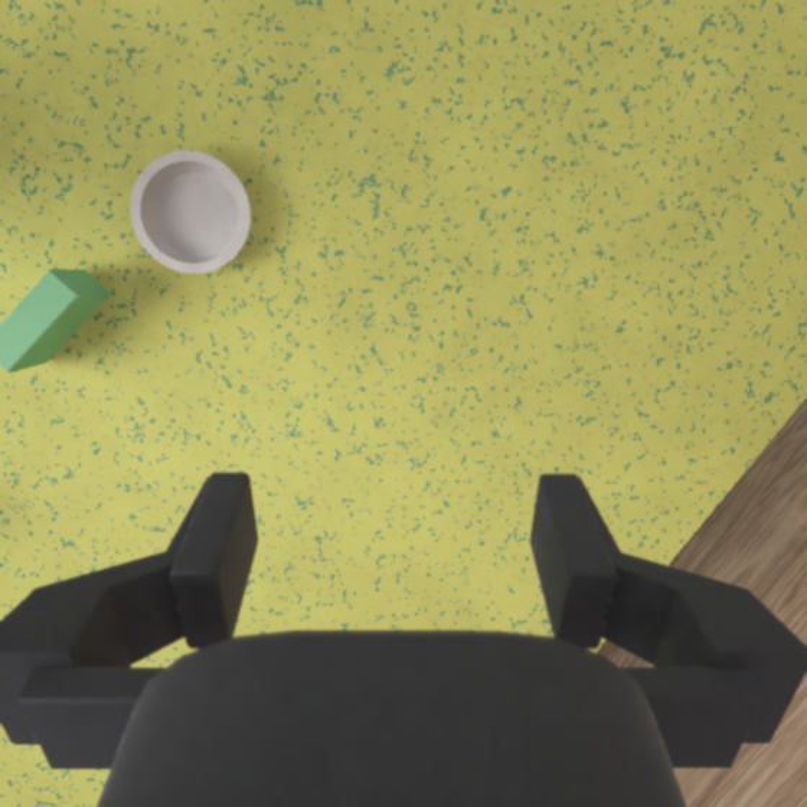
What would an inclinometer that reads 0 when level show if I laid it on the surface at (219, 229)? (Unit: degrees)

roughly 0°

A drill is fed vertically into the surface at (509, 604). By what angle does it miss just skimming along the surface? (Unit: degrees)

roughly 90°

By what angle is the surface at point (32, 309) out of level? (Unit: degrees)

roughly 0°

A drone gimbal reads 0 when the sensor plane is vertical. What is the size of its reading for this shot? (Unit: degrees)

roughly 78°

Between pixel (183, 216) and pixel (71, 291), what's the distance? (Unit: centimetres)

roughly 6.6 centimeters

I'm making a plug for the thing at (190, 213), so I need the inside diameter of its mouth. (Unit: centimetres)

roughly 4.8 centimeters

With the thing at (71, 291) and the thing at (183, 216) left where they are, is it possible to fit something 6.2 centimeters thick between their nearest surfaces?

no

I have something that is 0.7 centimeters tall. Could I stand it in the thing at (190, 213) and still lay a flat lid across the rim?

yes

